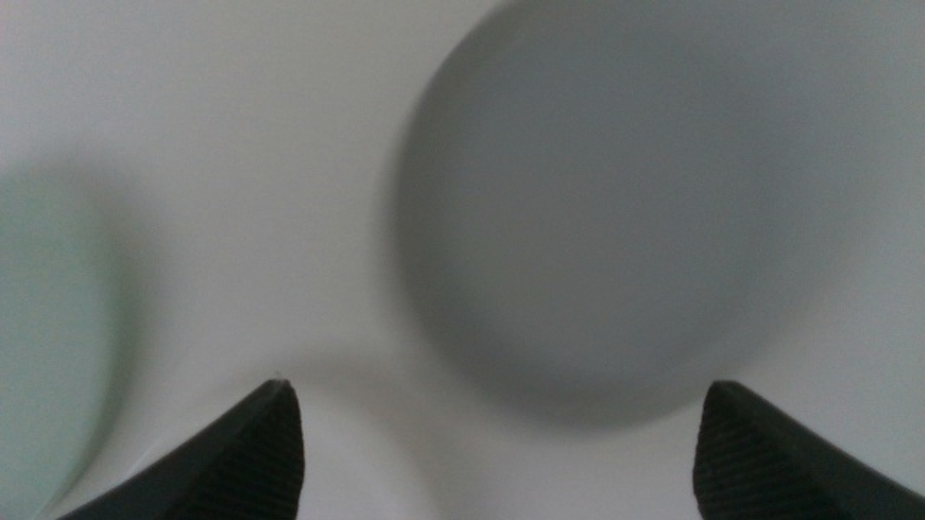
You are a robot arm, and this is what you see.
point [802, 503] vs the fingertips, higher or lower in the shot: Lower.
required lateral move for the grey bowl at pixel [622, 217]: Right.
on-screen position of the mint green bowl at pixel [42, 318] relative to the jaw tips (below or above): Above.
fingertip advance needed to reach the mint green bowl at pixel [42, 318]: 216 millimeters.
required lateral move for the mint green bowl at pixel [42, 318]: Left.
